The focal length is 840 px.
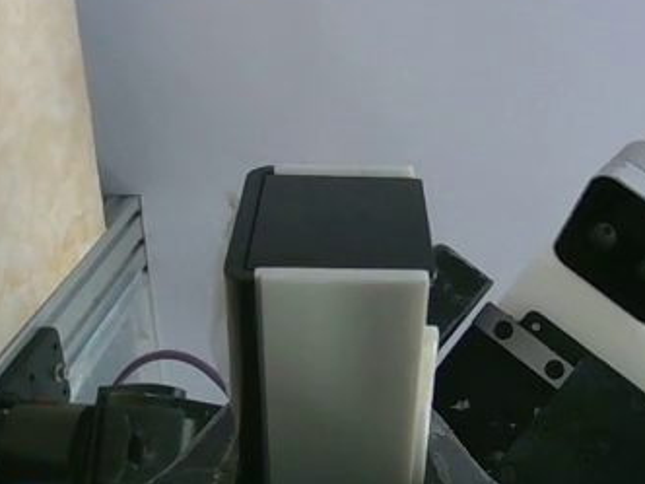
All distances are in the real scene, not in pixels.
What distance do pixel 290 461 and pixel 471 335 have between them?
18.1cm

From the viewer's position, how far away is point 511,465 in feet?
0.806

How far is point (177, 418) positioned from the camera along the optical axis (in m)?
0.491

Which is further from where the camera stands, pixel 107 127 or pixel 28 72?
pixel 107 127

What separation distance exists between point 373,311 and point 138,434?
0.425 m

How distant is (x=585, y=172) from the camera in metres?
0.717

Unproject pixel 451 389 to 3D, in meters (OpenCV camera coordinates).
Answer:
(0.042, 0.049, 0.273)

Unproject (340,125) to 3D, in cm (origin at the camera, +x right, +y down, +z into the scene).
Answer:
(1.6, -9.8, 72.9)

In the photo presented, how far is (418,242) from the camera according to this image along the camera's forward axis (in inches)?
3.63

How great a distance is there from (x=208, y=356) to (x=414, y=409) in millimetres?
786

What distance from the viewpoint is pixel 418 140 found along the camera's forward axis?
72.5 centimetres

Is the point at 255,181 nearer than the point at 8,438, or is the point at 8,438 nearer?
the point at 255,181

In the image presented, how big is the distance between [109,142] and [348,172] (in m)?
0.696

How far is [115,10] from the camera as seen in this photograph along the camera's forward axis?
2.328 ft

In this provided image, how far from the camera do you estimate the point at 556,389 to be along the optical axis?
0.257 meters

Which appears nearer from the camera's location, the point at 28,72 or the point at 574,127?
the point at 28,72

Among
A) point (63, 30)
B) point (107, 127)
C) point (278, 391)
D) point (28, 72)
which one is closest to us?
point (278, 391)

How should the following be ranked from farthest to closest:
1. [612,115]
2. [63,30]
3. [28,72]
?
[612,115] > [63,30] > [28,72]

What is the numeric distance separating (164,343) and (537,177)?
0.408 m

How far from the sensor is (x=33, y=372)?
0.580 meters

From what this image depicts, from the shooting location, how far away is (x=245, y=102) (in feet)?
2.403

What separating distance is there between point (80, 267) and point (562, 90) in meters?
0.413

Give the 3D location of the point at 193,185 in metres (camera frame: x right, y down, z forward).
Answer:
(-0.118, -0.050, 0.779)
